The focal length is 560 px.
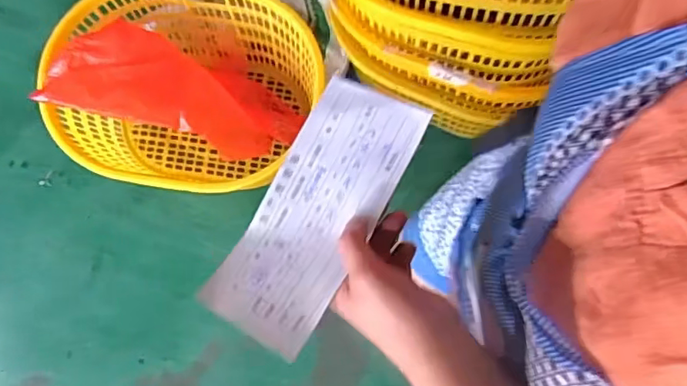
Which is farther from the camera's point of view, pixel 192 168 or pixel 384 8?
pixel 192 168

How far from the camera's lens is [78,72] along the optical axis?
1.153 m

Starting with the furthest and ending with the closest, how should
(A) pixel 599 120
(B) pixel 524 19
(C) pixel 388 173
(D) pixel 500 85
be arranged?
(D) pixel 500 85 → (B) pixel 524 19 → (C) pixel 388 173 → (A) pixel 599 120

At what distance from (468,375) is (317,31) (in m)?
1.251

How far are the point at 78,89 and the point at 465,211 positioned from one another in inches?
34.65

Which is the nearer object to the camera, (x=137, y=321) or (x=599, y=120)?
(x=599, y=120)

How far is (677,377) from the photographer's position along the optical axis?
0.701 feet

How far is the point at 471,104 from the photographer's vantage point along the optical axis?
45.66 inches

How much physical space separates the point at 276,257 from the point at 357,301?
0.081m

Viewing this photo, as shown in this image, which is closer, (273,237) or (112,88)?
(273,237)

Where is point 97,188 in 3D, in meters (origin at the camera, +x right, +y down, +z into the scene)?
(-0.628, -0.013, 1.417)

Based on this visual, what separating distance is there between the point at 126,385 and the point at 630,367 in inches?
52.31

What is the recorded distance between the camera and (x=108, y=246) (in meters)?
1.419

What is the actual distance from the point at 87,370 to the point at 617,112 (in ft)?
4.574

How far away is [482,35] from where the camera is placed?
1.008 m

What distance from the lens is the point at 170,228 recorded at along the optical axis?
1440 mm

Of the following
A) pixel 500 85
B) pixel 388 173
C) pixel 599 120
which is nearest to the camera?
pixel 599 120

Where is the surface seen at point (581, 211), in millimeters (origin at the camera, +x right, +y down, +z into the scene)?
(115, 9, 271)

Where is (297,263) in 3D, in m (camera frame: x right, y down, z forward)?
(-0.035, 0.053, 0.422)

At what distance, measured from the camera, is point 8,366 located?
54.13 inches

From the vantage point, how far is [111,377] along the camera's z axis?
1.336m

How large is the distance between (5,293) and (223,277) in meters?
1.253

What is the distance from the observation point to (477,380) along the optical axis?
0.370 metres
